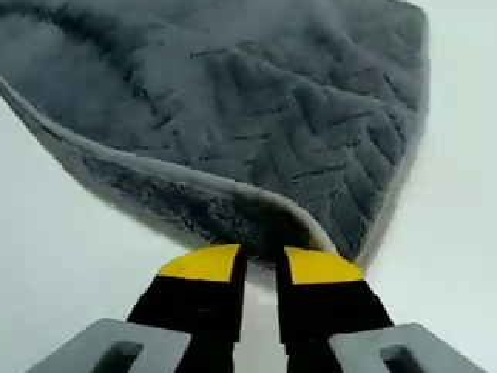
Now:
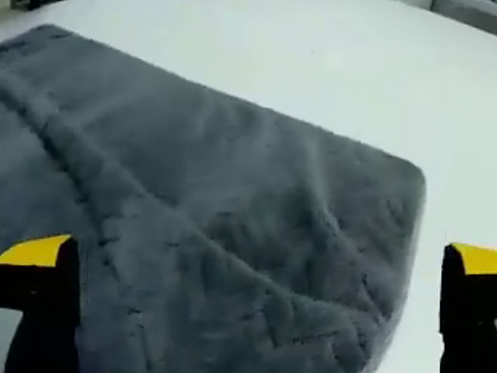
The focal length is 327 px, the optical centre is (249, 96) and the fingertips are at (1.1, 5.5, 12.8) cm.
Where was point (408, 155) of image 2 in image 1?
out of view
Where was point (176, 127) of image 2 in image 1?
out of view
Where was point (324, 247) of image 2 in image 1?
[344, 58]
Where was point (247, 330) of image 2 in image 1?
[284, 121]
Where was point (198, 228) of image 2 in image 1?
[222, 50]
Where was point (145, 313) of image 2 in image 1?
[179, 119]
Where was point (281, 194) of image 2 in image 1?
[295, 24]
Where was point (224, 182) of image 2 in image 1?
[240, 23]
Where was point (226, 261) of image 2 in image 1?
[253, 62]
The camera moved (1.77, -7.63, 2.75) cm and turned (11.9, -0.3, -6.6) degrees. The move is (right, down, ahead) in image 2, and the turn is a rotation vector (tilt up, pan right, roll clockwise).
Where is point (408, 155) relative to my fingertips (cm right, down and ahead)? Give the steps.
Match in image 1: out of view, so can't triangulate
Depth by eye ~ 29.7 cm
Right of the camera ~ 15.9 cm
Down from the camera ~ 6.0 cm
Offset = (right, down, depth) - fingertips = (15.9, 6.0, 29.7) - (1.1, 5.5, 12.8) = (14.8, 0.5, 16.9) cm
Between the fingers? no
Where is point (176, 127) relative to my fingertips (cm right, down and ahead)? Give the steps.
Match in image 1: out of view, so can't triangulate
Depth by eye ~ 31.5 cm
Right of the camera ~ -7.2 cm
Down from the camera ~ 3.0 cm
Offset = (right, down, depth) - fingertips = (-7.2, 3.0, 31.5) - (1.1, 5.5, 12.8) = (-8.3, -2.5, 18.7) cm
Between the fingers? no
